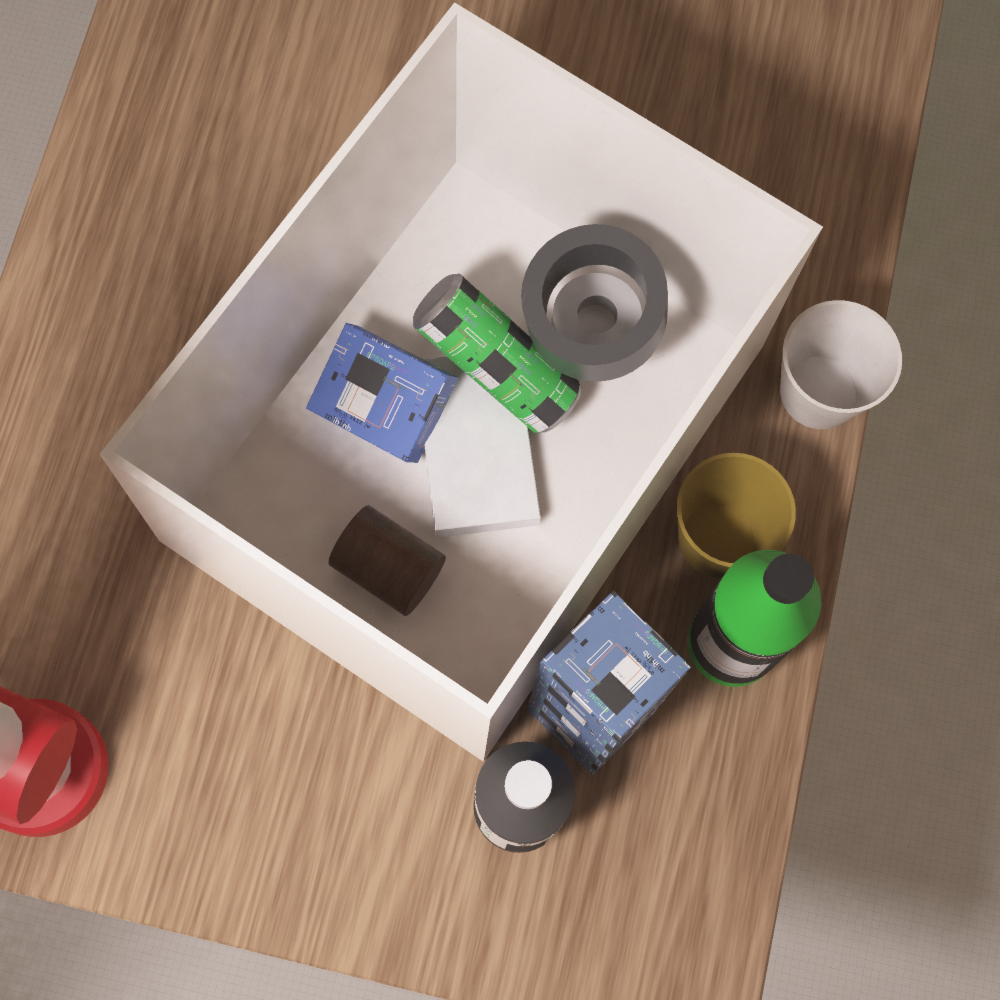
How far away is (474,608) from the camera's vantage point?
1231mm

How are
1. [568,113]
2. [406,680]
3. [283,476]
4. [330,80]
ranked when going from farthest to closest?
[330,80]
[283,476]
[568,113]
[406,680]

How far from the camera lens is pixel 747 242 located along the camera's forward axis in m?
1.16

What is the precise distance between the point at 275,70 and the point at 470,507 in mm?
421

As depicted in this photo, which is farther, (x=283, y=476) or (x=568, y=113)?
(x=283, y=476)

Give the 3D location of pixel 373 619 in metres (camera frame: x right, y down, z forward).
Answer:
(-0.096, 0.090, 1.227)

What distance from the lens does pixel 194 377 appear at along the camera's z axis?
1.08m

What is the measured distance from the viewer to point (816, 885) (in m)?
2.00

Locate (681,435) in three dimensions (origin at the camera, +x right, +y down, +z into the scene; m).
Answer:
(0.117, -0.042, 1.045)

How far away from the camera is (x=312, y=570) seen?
123.6 centimetres

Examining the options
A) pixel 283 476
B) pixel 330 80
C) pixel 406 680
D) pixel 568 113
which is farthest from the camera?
pixel 330 80

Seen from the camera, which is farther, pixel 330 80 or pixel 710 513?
pixel 330 80

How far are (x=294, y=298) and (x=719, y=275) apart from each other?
1.050 feet

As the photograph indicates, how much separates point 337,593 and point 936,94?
4.798 ft

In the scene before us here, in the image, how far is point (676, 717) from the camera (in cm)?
121.6

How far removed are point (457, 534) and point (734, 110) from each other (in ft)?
1.43

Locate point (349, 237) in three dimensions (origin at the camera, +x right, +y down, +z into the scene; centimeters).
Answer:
(-11.2, -19.5, 120.2)

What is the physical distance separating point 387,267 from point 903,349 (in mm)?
1098

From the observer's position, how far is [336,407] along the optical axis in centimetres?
123.7

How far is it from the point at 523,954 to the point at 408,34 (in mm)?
755

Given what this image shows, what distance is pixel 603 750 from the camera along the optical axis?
3.551 feet

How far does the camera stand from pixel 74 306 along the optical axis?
4.241 ft

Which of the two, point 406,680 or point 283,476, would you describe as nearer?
point 406,680
